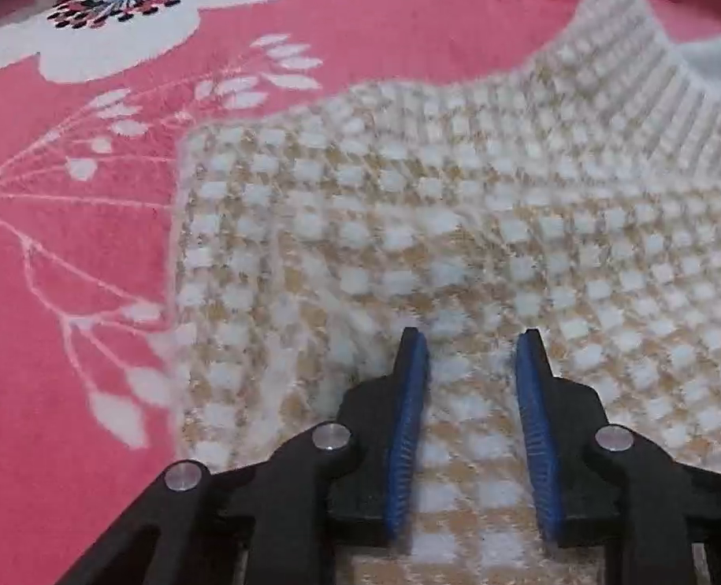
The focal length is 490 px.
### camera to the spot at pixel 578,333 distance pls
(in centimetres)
Roughly 12.1 centimetres.

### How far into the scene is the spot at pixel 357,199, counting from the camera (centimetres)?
Roughly 13.5 centimetres.

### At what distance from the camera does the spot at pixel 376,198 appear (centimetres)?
Roughly 13.6 centimetres.

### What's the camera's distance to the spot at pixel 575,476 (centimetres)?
Roughly 7.3 centimetres.

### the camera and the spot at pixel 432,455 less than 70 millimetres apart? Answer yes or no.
No.

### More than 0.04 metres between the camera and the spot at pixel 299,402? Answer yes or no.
Yes.

